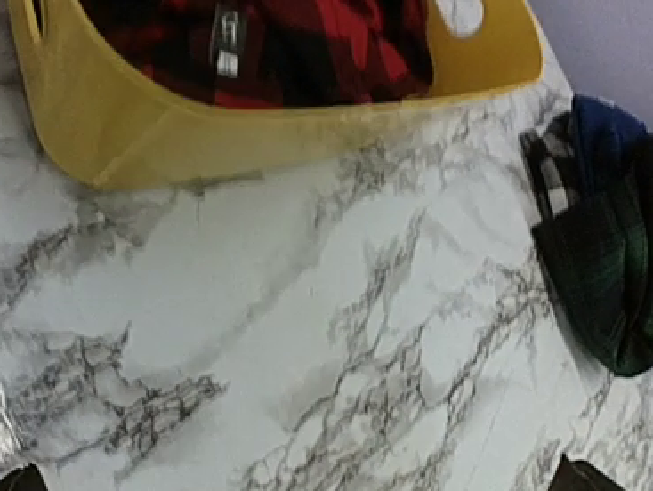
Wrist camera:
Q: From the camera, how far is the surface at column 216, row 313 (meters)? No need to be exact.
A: 0.30 meters
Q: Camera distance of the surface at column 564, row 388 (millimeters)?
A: 479 millimeters
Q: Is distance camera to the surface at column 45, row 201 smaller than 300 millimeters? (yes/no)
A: Yes
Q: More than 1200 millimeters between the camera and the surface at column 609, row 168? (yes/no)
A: No
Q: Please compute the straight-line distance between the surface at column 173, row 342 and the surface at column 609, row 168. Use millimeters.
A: 419 millimeters
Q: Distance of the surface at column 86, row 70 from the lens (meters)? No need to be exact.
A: 0.18 meters
